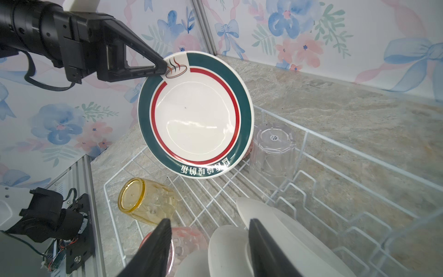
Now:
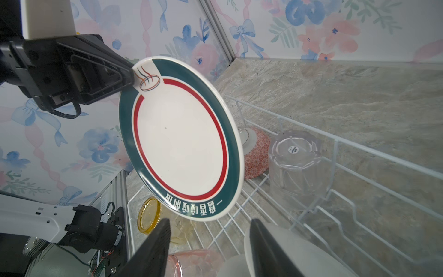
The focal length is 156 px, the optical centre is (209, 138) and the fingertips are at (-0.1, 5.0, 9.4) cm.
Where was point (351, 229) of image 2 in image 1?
[308, 203]
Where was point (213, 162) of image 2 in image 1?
[222, 135]
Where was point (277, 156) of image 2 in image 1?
[262, 142]
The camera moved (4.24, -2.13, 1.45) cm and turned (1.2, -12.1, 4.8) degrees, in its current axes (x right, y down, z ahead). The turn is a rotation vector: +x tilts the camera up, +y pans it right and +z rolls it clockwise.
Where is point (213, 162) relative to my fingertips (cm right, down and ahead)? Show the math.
Same point in image 1: (222, 135)
Lens distortion: small
With the camera's turn undone = (222, 135) rotated by (-1.2, 12.1, -4.8) degrees = (256, 136)
Parallax in x = 256 - 213 = 43 px
Pixels from centre = 256 - 209 = 47 px
Depth = (focal length * move right - pixels from centre * move ahead) / parallax = (156 * 4.24 - 47 * 1.45) / 43 = (661.44 - 68.15) / 43 = 593.29 / 43 = 13.8 cm
Right of the camera = (x - centre x) * depth / focal length = (213 - 209) * 13.8 / 156 = 0.4 cm
Down from the camera = (y - centre y) * depth / focal length = (162 - 138) * 13.8 / 156 = 2.1 cm
Offset = (right, down, depth) - fingertips = (0.4, 2.1, 13.8) - (-0.1, 5.0, 9.4) = (0.5, -2.9, 4.4) cm
Between the fingers? no
